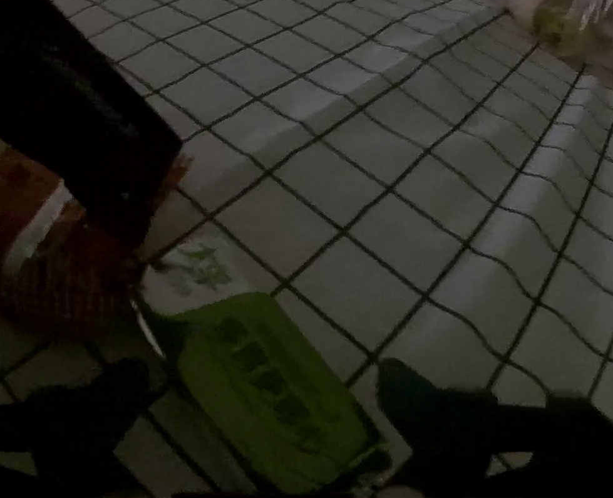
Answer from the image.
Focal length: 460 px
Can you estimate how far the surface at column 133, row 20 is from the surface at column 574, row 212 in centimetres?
32.8 cm
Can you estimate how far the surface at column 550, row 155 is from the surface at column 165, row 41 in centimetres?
26.4 cm
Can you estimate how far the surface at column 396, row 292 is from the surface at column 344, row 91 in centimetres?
13.5 cm
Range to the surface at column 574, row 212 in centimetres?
24.2 cm
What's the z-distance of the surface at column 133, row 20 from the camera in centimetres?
30.2 cm
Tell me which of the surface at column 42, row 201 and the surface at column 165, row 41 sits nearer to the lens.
The surface at column 42, row 201
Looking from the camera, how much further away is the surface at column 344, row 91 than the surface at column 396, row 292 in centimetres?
7.3 cm
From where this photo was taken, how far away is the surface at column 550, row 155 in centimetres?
26.3 cm
